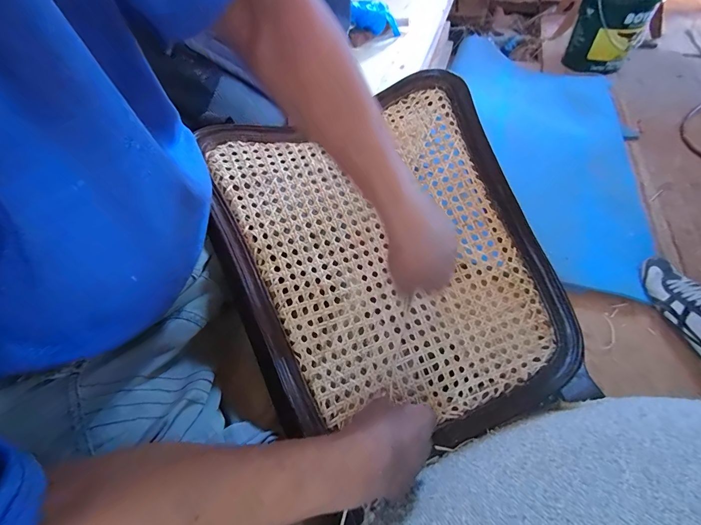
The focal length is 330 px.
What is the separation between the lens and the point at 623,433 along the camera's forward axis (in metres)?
0.276

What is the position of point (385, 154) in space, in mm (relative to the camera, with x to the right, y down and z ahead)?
(31, -95, 286)

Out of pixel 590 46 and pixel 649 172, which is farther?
pixel 590 46

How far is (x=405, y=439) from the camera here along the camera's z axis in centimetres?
27.6

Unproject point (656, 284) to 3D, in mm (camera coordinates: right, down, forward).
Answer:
(721, 52, 768)

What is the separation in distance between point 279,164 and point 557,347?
42.7 centimetres

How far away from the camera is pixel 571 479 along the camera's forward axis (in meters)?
0.248

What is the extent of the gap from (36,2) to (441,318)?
16.39 inches

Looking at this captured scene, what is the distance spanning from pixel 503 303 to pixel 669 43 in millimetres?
2408

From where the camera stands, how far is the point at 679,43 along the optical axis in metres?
1.753

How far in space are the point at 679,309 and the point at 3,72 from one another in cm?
107.4

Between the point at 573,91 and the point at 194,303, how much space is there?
5.559 feet

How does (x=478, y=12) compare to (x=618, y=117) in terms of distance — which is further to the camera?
(x=478, y=12)

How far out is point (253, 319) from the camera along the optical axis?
0.361 m

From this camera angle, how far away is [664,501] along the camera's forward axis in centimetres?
20.5

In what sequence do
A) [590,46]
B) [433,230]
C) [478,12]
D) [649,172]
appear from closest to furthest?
1. [433,230]
2. [649,172]
3. [590,46]
4. [478,12]

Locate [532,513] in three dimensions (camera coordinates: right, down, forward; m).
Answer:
(0.129, 0.179, 0.232)

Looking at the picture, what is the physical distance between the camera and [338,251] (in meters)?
0.417

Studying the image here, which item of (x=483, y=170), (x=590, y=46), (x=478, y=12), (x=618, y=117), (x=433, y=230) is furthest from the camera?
(x=478, y=12)

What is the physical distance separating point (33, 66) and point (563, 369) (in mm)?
527

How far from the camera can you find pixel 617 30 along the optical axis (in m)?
1.328

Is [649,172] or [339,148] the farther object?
[649,172]

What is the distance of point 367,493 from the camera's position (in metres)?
0.247
